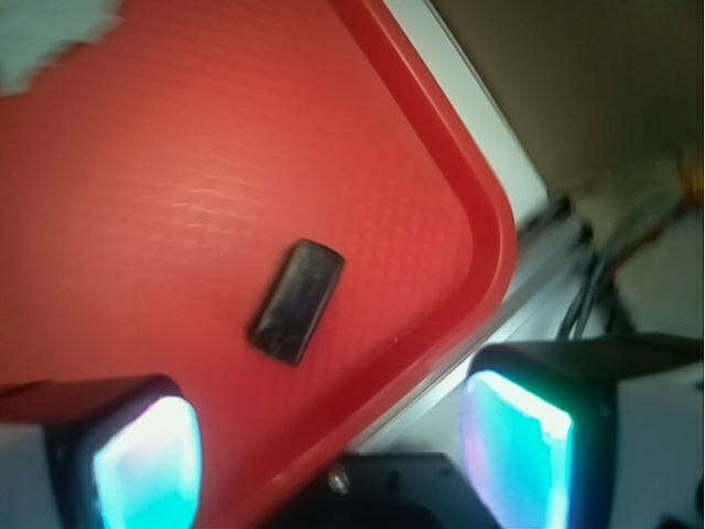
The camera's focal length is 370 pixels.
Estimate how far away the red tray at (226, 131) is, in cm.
17.3
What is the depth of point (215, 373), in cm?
17.0
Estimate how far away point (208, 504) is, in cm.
16.6
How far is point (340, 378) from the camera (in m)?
0.185
